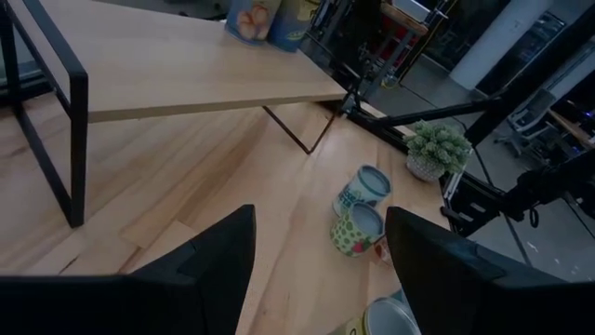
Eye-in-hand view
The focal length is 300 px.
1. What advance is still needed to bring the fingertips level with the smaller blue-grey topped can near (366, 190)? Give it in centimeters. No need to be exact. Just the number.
33
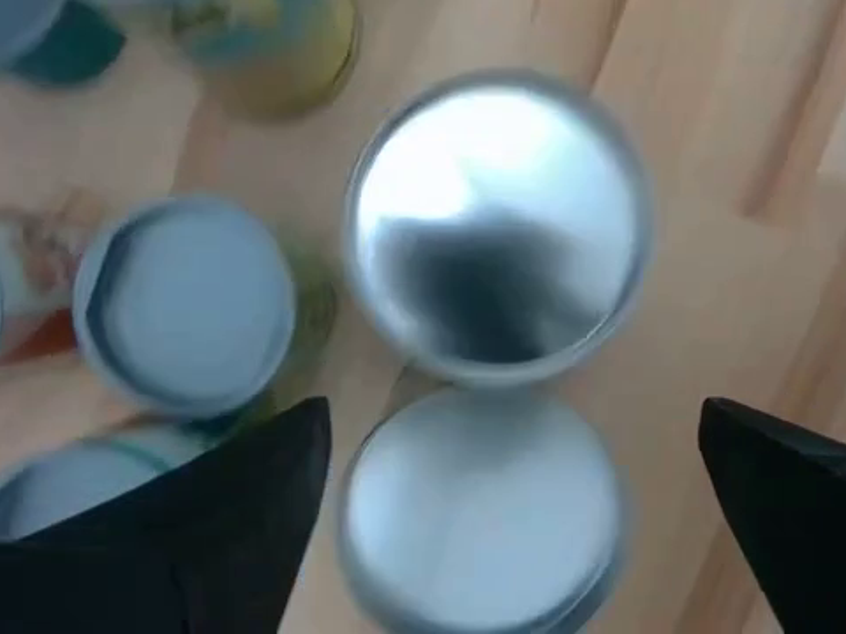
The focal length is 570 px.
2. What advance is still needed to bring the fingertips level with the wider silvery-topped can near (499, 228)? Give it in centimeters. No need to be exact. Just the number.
3
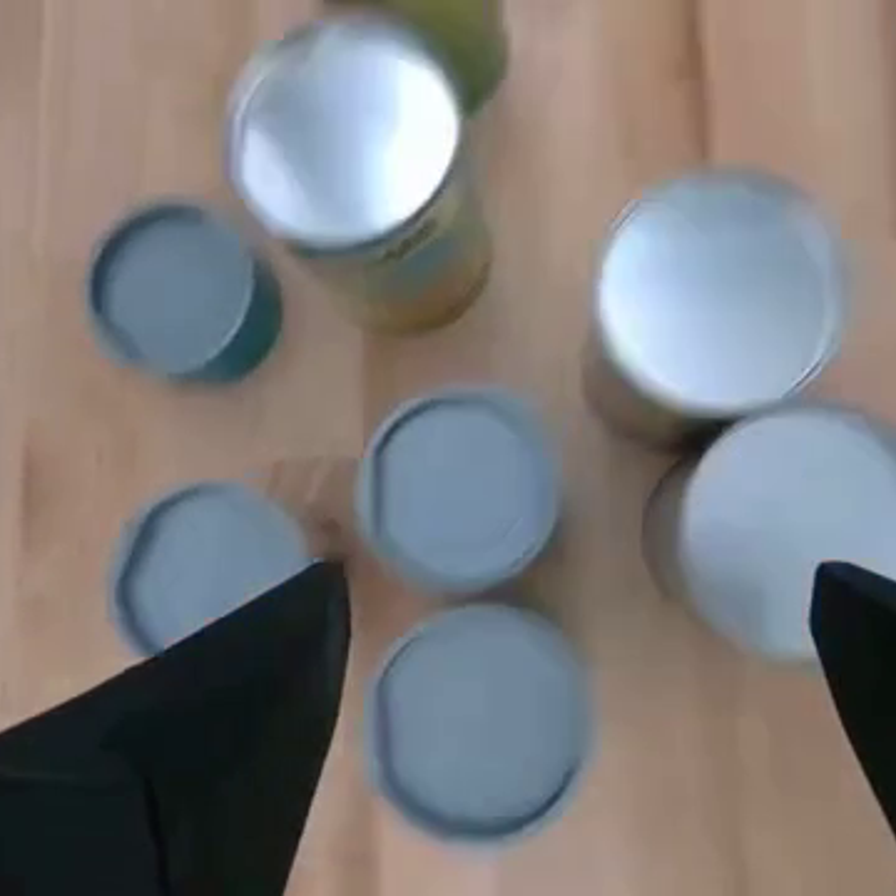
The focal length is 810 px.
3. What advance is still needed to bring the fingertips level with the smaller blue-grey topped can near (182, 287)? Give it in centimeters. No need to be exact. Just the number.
20
